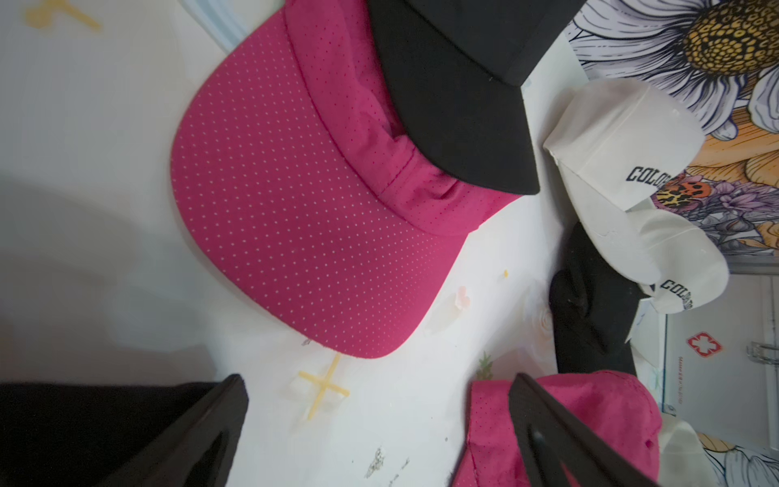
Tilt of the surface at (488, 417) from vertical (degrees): 39°
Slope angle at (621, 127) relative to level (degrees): 45°
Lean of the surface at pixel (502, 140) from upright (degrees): 82°
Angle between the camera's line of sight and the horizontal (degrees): 55°
